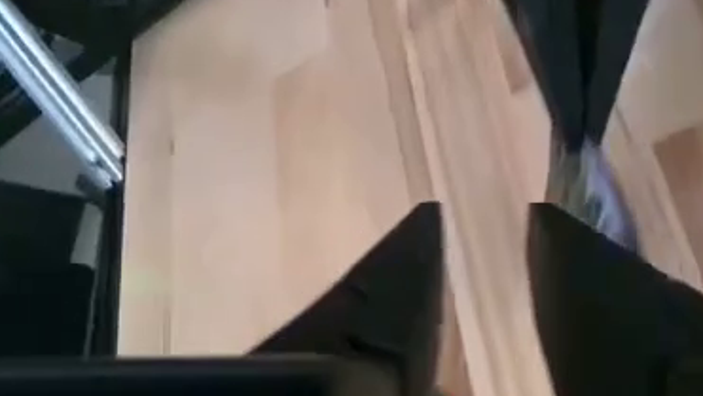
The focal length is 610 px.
[request] How far sideways must you move the gripper to be aligned with the packet at (586, 184)?
(A) right: 3 cm (B) left: 3 cm
[reply] (A) right: 3 cm
[request] Project the fingertip-to-packet at (586, 184) vector onto the approach axis: how long is it?
(A) 6 cm (B) 3 cm
[reply] (A) 6 cm
